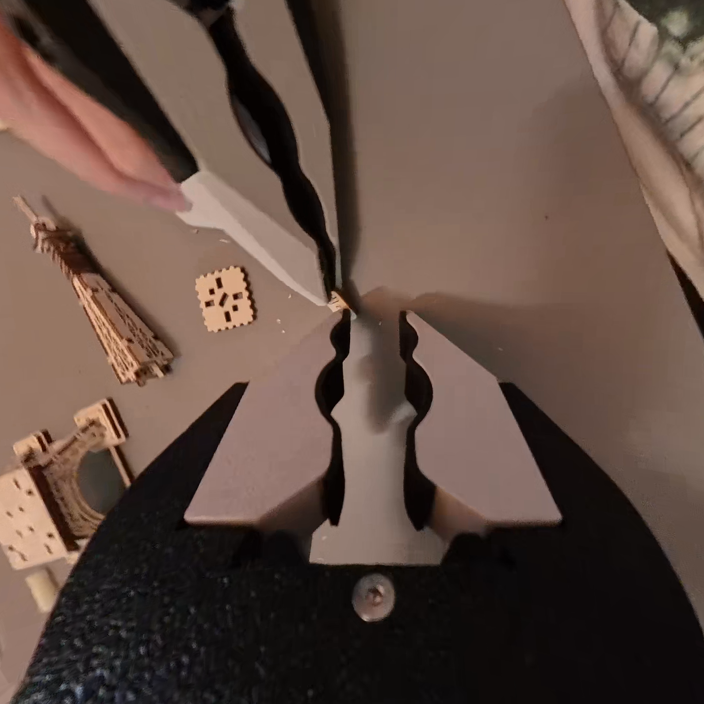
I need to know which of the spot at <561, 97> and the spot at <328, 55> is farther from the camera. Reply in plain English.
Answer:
Looks like the spot at <328, 55>.
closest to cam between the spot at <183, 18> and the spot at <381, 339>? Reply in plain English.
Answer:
The spot at <183, 18> is nearer the lens.
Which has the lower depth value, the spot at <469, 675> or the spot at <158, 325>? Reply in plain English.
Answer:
Looks like the spot at <469, 675>.
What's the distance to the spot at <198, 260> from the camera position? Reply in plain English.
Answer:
Its depth is about 18.2 cm.
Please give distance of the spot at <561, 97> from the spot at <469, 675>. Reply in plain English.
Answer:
It's about 16.7 cm.
